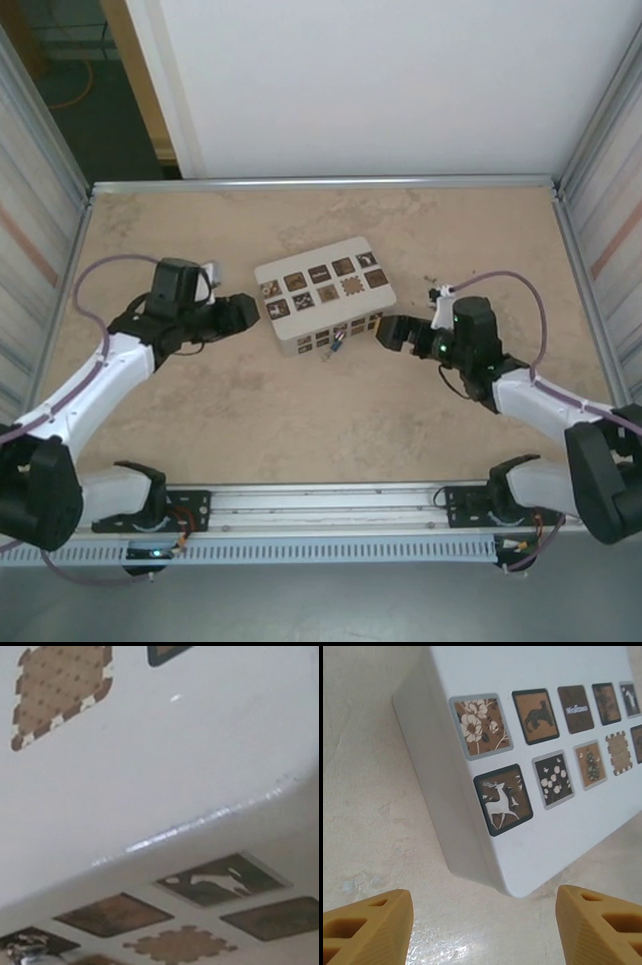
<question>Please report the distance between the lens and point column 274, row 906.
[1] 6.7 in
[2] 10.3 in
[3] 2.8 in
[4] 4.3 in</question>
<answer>1</answer>
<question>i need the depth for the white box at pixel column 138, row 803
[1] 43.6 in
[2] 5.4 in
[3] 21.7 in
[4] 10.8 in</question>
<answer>2</answer>
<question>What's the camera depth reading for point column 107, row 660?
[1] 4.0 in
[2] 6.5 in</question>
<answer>2</answer>
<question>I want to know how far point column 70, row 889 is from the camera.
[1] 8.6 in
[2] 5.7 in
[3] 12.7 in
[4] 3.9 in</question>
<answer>2</answer>
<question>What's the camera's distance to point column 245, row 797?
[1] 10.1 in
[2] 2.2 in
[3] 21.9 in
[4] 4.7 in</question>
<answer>4</answer>
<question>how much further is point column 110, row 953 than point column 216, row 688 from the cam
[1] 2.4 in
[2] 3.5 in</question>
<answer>1</answer>
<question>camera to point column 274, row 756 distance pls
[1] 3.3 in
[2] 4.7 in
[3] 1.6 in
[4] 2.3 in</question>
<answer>2</answer>
